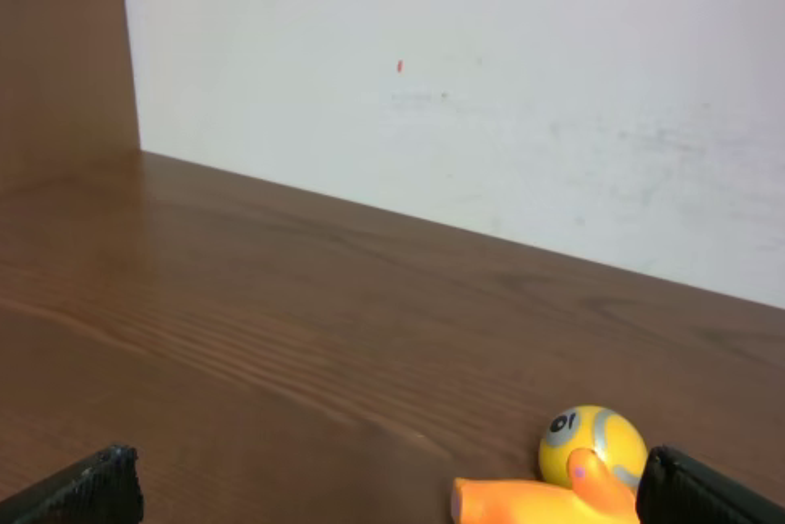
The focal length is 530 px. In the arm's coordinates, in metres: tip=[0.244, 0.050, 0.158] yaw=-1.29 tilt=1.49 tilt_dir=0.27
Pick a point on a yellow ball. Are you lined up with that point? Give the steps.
Yellow ball: at (589, 426)
Going straight down, the gripper lands: below the picture
Gap right in the picture: about 0.128 m
Gap up in the picture: about 0.141 m
Picture right, in the arm's axes = (cos(yaw), sin(yaw)) = (cos(-1.29), sin(-1.29)) = (0.277, -0.961)
Picture up, in the arm's axes = (-sin(yaw), cos(yaw)) = (0.961, 0.277)
Move = gap right * picture right + gap up * picture up = 0.128 * (0.277, -0.961) + 0.141 * (0.961, 0.277) = (0.171, -0.084) m
Goal = tip + move = (0.244, 0.050) + (0.171, -0.084) = (0.415, -0.034) m
Distance to move = sqrt(0.171^2 + (-0.084)^2) = 0.191 m
Lined up (within 0.02 m)? 0.191 >= 0.02, so no
